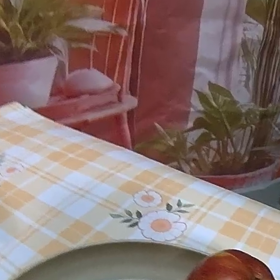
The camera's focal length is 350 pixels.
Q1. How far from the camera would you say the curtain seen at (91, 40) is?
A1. Approximately 0.573 metres

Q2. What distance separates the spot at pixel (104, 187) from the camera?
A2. Approximately 0.330 metres

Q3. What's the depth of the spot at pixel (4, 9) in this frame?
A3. Approximately 0.497 metres

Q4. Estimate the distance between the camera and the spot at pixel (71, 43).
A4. Approximately 0.564 metres

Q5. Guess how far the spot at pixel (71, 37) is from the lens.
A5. Approximately 0.558 metres

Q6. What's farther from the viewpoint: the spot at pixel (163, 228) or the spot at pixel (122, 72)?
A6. The spot at pixel (122, 72)

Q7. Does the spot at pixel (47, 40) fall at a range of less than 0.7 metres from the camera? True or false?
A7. True

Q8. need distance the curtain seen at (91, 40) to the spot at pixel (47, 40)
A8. Approximately 0.074 metres

